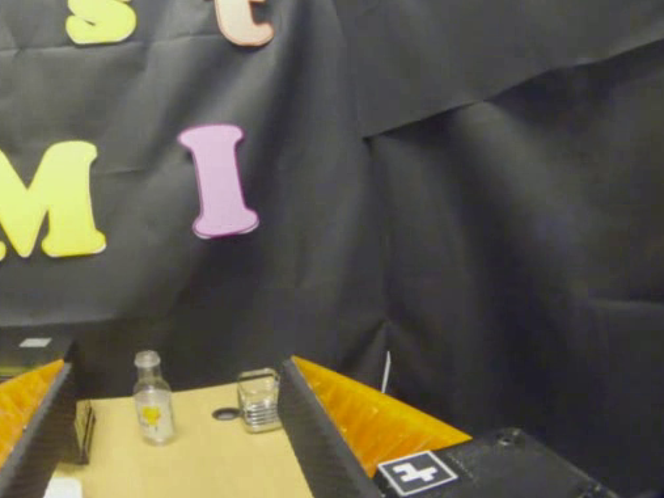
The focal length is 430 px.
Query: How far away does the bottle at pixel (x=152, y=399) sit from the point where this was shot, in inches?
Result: Measured from the camera, the bottle at pixel (x=152, y=399) is 23.6 in away.
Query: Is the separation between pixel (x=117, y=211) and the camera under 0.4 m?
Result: no
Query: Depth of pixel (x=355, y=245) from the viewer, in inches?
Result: Pixel (x=355, y=245) lies at roughly 47.1 in from the camera.
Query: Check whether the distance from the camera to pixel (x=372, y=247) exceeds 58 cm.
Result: yes
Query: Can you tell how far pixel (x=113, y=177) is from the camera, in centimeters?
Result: In this image, the depth of pixel (x=113, y=177) is roughly 89.3 cm.
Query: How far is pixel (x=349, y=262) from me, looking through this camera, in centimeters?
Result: Pixel (x=349, y=262) lies at roughly 119.4 cm from the camera.
